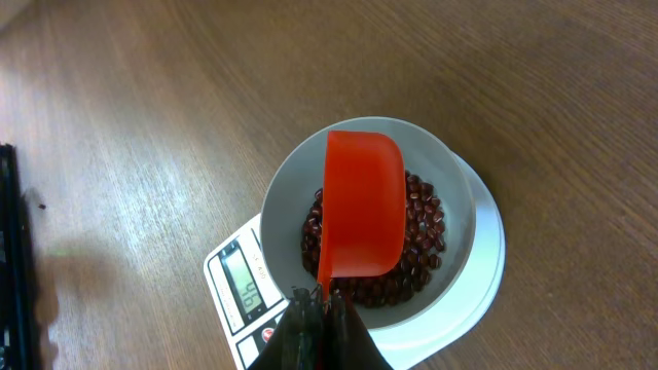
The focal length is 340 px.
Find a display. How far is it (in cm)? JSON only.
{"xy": [243, 281], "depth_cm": 26.9}
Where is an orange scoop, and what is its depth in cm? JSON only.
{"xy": [364, 199], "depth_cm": 10.1}
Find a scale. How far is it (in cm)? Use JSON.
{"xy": [250, 302], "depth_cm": 26.0}
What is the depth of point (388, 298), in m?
0.192
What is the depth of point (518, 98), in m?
0.261
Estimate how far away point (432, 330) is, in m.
0.193
